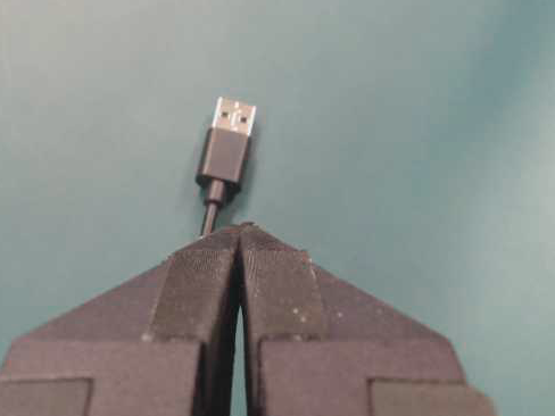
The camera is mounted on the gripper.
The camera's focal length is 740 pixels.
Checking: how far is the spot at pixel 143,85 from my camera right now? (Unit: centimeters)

Approx. 24.1 centimeters

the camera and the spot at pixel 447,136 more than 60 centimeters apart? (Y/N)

N

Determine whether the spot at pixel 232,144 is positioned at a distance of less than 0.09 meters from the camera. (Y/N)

N

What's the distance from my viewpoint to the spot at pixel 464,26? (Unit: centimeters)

Approx. 27.2 centimeters

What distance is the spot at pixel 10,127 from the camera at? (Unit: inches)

Approx. 8.9 inches

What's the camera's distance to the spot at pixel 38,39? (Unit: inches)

Approx. 9.7 inches

